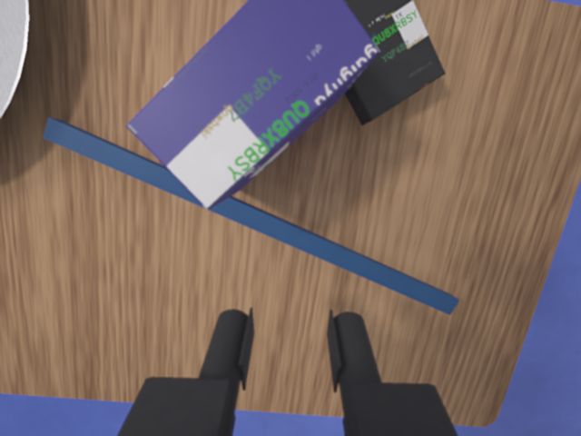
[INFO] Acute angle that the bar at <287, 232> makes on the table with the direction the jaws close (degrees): 24°
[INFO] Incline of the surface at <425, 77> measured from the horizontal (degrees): 1°
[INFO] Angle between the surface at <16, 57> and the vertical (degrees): 60°
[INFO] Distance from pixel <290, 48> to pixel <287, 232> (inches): 4 inches
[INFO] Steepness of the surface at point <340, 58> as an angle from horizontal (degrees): 0°
